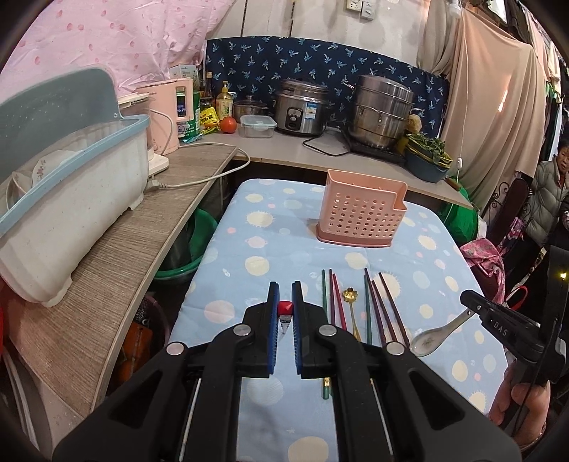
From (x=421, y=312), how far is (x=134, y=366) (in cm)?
58.6

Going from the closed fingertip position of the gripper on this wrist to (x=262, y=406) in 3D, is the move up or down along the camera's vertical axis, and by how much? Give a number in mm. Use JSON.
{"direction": "down", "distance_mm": 195}

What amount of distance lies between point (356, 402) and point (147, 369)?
6.7 centimetres

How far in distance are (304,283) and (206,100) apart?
959 millimetres

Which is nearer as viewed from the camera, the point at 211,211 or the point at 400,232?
the point at 400,232

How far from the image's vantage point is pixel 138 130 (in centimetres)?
28.6

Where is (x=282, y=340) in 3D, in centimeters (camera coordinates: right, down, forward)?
(-0.4, 16.4, 29.6)

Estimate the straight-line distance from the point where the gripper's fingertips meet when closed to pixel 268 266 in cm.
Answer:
27.9

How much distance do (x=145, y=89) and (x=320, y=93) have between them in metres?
0.719

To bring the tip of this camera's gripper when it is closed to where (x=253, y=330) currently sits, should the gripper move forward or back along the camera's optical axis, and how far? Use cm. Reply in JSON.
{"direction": "back", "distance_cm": 5.2}

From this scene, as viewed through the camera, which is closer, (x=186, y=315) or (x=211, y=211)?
(x=186, y=315)

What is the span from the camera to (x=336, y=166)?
736mm

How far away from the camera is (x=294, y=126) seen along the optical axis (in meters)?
0.899

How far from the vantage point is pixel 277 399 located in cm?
22.6

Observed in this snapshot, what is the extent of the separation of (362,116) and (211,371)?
38.84 inches

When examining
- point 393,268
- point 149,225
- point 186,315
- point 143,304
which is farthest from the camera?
point 143,304

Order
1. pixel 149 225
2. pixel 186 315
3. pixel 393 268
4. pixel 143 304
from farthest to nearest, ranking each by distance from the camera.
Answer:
pixel 143 304, pixel 393 268, pixel 149 225, pixel 186 315

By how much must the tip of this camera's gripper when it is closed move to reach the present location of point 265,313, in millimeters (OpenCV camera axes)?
(-9, 2, -38)

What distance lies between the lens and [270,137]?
2.923 ft

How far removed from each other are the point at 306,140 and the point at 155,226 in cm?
75.4

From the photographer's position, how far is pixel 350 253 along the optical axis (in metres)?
0.451

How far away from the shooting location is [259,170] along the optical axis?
30.07 inches

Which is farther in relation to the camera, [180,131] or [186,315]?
[180,131]

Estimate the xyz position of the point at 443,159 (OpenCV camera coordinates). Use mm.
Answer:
(671, -301, 715)

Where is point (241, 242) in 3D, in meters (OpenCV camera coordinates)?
(-0.091, 0.026, 0.445)

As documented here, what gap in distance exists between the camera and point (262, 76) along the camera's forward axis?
3.283 feet

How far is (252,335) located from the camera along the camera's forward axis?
7.6 centimetres
